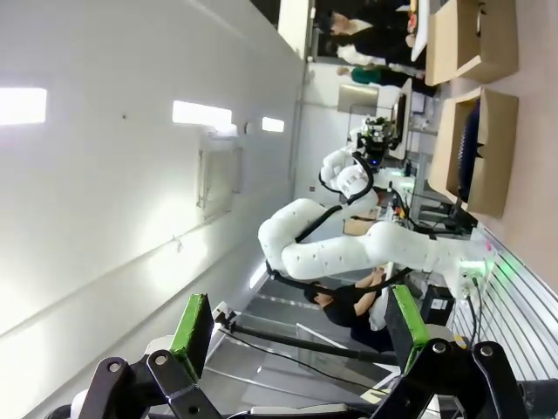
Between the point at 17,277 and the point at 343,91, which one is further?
the point at 343,91

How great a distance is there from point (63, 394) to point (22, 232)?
1087 mm

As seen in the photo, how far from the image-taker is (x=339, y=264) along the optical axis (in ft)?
3.04

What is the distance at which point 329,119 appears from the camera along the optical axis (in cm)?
582.7

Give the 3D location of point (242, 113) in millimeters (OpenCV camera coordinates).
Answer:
(-413, -1151, 3480)

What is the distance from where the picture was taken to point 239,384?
10.396ft

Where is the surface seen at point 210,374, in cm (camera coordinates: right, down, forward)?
(-77.8, 179.0, 325.8)

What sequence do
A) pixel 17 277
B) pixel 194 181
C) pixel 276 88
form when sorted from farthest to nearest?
pixel 276 88, pixel 194 181, pixel 17 277

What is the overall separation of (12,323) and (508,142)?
201.7 centimetres

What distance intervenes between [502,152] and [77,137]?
182.5cm

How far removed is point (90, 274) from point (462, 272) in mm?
1912

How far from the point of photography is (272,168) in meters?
4.76

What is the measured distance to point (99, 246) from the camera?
5.771ft

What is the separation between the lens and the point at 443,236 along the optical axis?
2219mm

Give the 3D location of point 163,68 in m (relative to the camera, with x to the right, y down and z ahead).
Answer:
(-0.834, -1.059, 2.032)

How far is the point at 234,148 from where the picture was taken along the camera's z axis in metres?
3.42

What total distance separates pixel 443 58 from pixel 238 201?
3210 millimetres

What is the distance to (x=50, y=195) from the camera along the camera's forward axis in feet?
4.43

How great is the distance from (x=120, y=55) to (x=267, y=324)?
3479 mm

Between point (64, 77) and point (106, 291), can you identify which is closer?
point (64, 77)

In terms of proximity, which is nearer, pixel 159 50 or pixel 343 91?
pixel 159 50

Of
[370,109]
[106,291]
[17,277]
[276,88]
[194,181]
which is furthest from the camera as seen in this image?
[370,109]

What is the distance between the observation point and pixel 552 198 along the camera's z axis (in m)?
0.34
